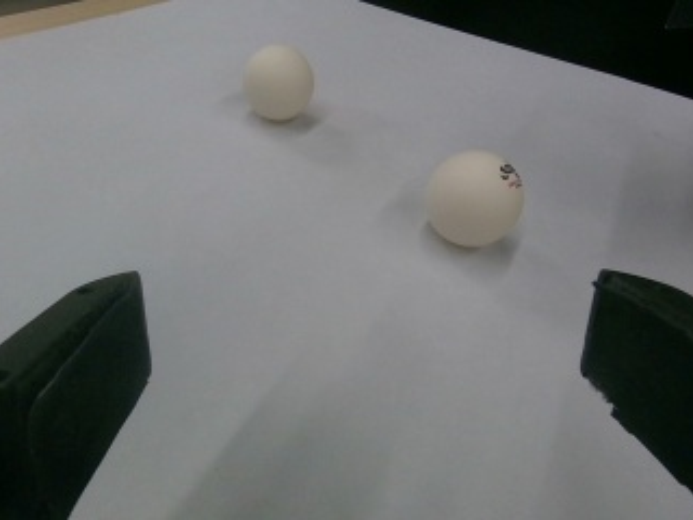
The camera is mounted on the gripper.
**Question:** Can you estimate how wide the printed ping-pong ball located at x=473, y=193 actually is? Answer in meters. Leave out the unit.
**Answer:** 0.036

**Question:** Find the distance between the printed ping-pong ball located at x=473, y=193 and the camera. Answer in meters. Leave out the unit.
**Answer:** 0.181

